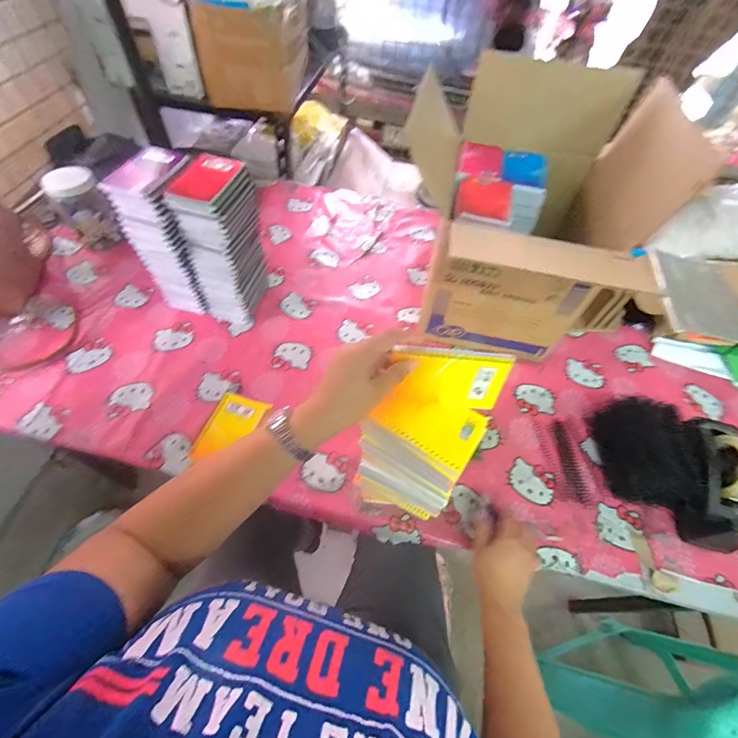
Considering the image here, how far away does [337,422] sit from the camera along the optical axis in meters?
0.365

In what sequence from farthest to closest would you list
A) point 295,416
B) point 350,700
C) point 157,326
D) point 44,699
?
point 157,326 → point 295,416 → point 350,700 → point 44,699

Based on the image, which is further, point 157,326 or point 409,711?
point 157,326

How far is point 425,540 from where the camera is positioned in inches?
23.08

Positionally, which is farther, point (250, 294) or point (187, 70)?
point (187, 70)

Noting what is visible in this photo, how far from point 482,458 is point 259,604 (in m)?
0.466

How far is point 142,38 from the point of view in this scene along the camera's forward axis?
824 millimetres

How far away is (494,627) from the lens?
1.481 feet

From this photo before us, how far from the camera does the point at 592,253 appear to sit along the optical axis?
52.5 cm

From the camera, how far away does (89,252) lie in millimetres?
873

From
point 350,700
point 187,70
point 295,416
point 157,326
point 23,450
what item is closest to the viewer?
point 350,700

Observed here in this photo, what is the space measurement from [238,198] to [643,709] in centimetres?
119.8

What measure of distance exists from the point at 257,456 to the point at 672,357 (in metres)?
0.920

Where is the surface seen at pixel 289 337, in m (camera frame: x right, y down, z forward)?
(-0.173, -0.068, 0.786)

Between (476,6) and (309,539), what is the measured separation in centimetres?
163.4

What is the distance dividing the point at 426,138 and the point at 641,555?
0.848 metres

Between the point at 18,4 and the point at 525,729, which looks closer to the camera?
the point at 525,729

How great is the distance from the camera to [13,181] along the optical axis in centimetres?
82.7

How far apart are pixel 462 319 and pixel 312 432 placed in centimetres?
47.8

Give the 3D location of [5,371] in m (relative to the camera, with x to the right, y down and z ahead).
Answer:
(-0.680, 0.004, 0.673)

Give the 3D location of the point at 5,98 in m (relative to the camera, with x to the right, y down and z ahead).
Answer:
(-0.803, -0.597, 0.795)

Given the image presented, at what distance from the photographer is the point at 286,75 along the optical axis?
98.0 centimetres

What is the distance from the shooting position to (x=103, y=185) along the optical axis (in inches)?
22.96
